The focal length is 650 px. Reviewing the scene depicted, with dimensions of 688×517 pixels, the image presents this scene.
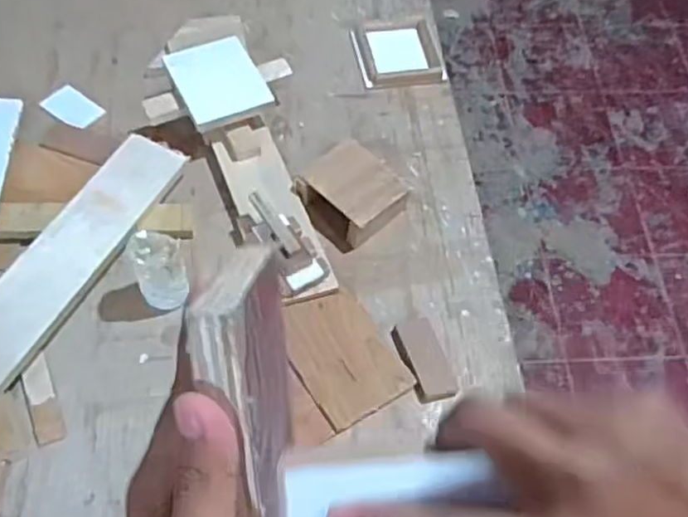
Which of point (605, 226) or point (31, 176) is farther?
point (605, 226)

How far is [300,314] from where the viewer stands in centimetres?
89.4

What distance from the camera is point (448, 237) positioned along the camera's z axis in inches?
40.07

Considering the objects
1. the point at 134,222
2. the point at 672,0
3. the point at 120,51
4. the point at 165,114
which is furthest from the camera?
the point at 672,0

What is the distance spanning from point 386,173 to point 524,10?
5.193 ft

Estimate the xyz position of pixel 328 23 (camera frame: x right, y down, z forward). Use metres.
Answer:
(-0.029, -0.414, 1.261)

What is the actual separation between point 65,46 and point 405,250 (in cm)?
68.9

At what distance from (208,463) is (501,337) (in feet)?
2.493

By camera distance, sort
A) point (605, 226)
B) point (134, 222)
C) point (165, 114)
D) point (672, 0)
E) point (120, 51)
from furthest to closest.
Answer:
1. point (672, 0)
2. point (605, 226)
3. point (120, 51)
4. point (165, 114)
5. point (134, 222)

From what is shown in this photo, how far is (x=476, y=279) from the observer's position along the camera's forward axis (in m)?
0.976

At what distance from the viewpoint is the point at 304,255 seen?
0.898 metres

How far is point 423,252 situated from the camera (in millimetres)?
997

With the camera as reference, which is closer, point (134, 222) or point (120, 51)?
point (134, 222)

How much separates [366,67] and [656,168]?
3.782ft

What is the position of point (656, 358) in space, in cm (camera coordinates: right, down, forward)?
(76.9, 25.5, 158.5)

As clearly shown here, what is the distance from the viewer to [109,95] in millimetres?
1134

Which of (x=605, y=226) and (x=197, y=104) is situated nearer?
(x=197, y=104)

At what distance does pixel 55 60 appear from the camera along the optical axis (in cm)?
116.0

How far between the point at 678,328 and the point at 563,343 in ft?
0.999

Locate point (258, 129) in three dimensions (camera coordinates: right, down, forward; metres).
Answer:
(-0.137, -0.196, 1.075)

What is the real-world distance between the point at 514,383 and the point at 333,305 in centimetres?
27.3

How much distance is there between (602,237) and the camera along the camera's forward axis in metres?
1.790

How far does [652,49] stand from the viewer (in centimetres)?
221.3
